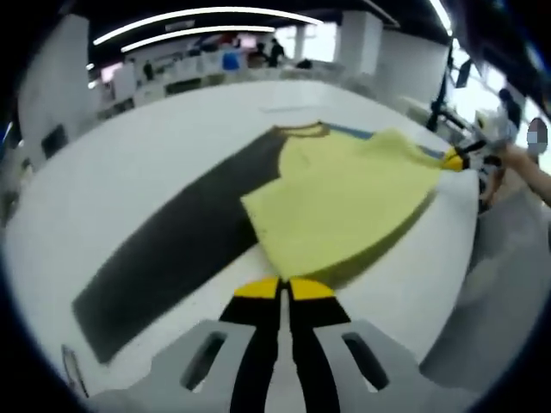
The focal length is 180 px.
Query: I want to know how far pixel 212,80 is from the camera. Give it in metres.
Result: 2.272 m.
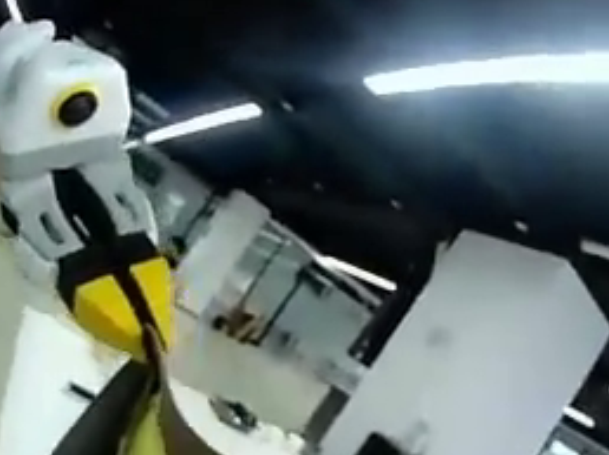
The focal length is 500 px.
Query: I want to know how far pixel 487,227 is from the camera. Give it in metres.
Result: 3.747 m.
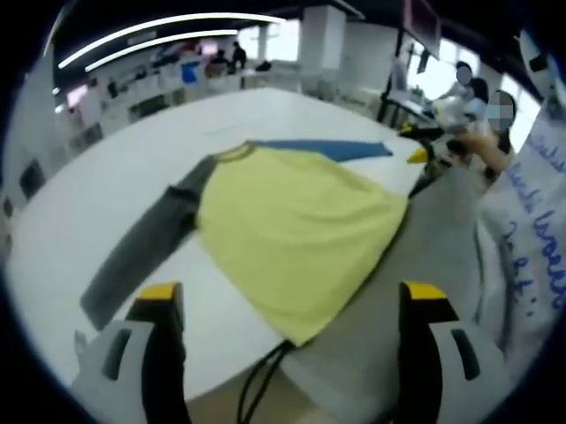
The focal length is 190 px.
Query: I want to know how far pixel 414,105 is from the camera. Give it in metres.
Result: 0.797 m.
